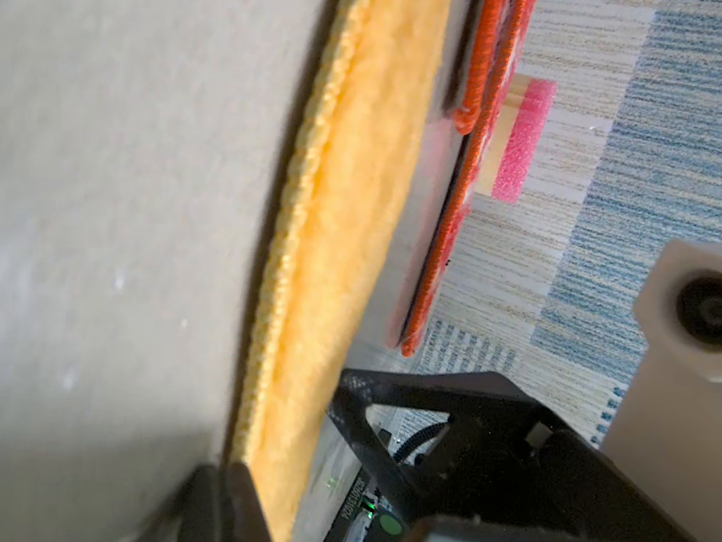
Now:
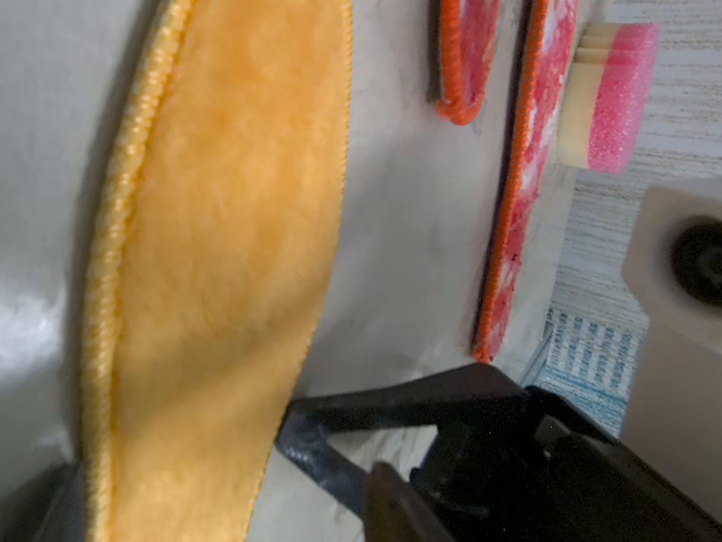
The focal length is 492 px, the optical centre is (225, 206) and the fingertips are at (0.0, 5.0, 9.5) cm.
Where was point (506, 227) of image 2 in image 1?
[445, 236]
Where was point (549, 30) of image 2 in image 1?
[508, 68]
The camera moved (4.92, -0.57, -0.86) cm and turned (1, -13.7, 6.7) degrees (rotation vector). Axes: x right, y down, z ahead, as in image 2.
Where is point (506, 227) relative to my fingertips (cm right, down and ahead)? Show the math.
Same point in image 1: (445, 236)
Lens distortion: small
Without the rotation = (445, 236) rotated by (-1, 13.7, -6.7) degrees = (610, 212)
Parallax in x = 610 − 506 = 104 px
Pixels from centre = 610 − 225 = 385 px
Depth = (focal length × move right − pixels from centre × move ahead) / parallax = (492 × 4.92 − 385 × (-0.86)) / 104 = (2420.64 − (-331.1)) / 104 = 2751.74 / 104 = 26.5 cm
Right of the camera = (x − centre x) × depth / focal length = (506 − 225) × 26.5 / 492 = 15.1 cm
Down from the camera = (y − centre y) × depth / focal length = (227 − 206) × 26.5 / 492 = 1.1 cm
Offset = (right, down, depth) − fingertips = (15.1, 1.1, 26.5) − (0.0, 5.0, 9.5) = (15.1, -3.9, 17.0) cm
Would the fingertips close on that exact spot? no
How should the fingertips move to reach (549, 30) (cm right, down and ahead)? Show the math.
Same point in image 1: (508, 68)
Lens distortion: small
Without the rotation = (508, 68) rotated by (-1, 13.7, -6.7) degrees = (668, 6)
Parallax in x = 668 − 549 = 119 px
Pixels from centre = 668 − 225 = 443 px
Depth = (focal length × move right − pixels from centre × move ahead) / parallax = (492 × 4.92 − 443 × (-0.86)) / 119 = (2420.64 − (-380.98)) / 119 = 2801.62 / 119 = 23.5 cm
Right of the camera ≈ 15.6 cm
Down from the camera ≈ -7.9 cm
Offset = (right, down, depth) − fingertips = (15.6, -7.9, 23.5) − (0.0, 5.0, 9.5) = (15.6, -12.9, 14.0) cm
Would the fingertips close on that exact spot? no
